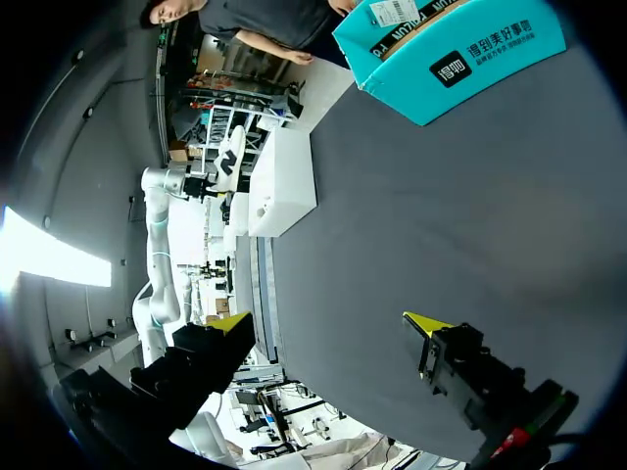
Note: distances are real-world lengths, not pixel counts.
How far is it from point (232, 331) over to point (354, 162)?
19.0 inches
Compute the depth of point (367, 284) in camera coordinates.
17.3 inches
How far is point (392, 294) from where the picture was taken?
14.9 inches
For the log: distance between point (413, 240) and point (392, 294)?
4.5 inches
